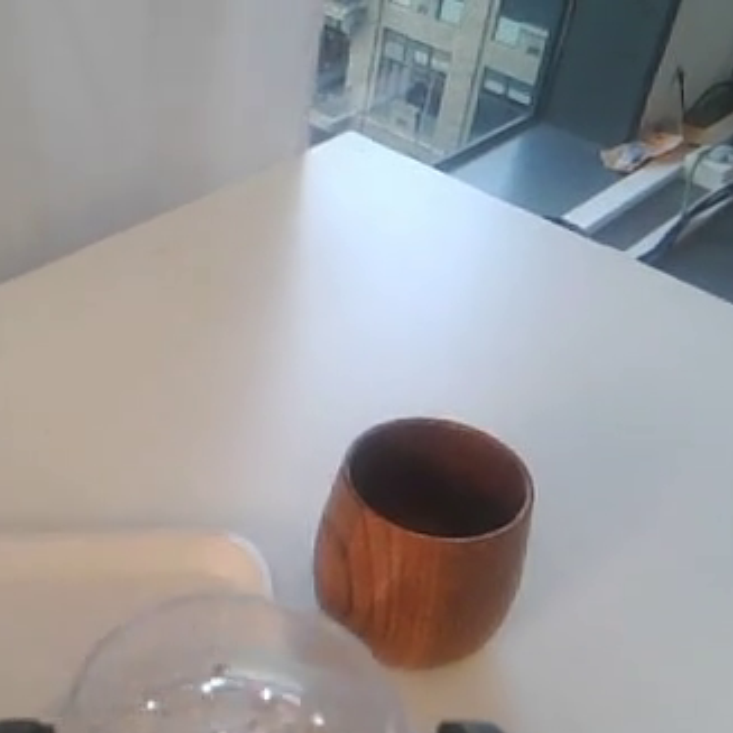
[request] what depth is the brown wooden cup at
Write numbers in words.
[reply] thirty-six centimetres
[request] To pick up the brown wooden cup, how wide is it across? Write numbers in words.
[reply] seven centimetres
